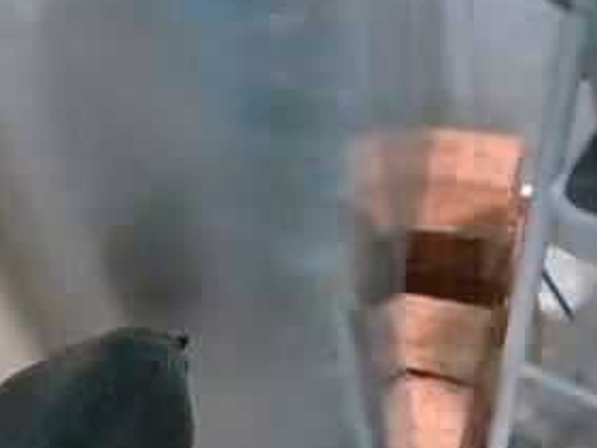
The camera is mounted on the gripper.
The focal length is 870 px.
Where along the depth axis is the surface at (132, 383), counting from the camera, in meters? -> 0.088
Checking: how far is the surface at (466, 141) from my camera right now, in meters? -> 1.042
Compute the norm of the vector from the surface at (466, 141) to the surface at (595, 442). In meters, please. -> 0.388
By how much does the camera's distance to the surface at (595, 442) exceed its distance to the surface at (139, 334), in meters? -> 0.808
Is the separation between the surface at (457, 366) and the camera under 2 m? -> yes
